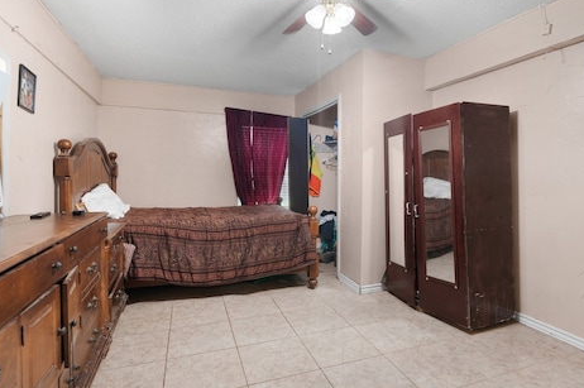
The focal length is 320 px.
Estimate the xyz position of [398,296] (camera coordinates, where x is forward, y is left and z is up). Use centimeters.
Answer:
(310, -105, -99)

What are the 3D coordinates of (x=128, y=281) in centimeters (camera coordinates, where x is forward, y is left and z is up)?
(308, 147, -79)

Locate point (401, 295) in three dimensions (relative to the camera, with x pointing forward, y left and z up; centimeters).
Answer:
(304, -106, -96)

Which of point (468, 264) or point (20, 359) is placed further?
point (468, 264)

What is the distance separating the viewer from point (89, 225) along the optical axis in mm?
1764

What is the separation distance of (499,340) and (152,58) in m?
4.15

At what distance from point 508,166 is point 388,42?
5.08 feet

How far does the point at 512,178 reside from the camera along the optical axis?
2.58m

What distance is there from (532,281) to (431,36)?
225 centimetres

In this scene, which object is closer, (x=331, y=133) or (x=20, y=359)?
(x=20, y=359)

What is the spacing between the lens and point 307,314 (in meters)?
2.85

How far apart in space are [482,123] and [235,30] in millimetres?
2196

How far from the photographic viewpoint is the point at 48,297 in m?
1.29

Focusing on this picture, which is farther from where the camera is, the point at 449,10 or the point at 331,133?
the point at 331,133

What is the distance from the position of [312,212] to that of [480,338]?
1.90 metres

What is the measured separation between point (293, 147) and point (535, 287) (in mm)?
3164

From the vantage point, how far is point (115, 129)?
4419 millimetres

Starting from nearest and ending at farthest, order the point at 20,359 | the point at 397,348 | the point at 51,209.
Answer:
the point at 20,359 → the point at 397,348 → the point at 51,209

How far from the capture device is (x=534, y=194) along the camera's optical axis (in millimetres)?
2432

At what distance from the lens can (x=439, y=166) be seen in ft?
8.42

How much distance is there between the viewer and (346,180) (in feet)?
11.6

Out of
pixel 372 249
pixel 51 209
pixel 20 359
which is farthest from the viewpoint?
pixel 372 249

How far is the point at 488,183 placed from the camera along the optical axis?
243cm
